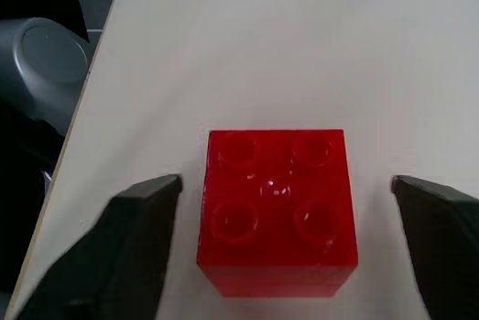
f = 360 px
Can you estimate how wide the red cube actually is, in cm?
Around 3.2 centimetres
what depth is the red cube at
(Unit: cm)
Around 7.8 centimetres
